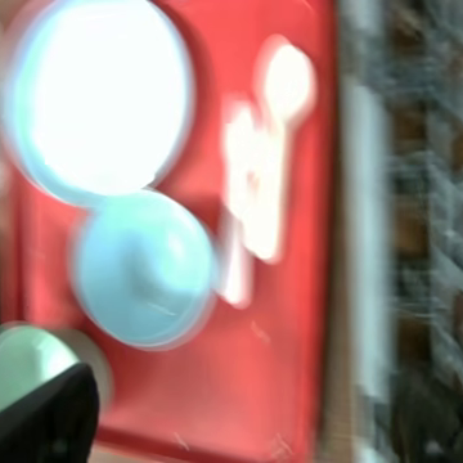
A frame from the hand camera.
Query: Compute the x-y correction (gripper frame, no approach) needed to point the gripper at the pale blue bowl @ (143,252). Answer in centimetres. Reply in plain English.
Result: Aligning the claw with the pale blue bowl @ (143,252) in the gripper's own frame takes 9.2 cm to the left and 9.7 cm down.
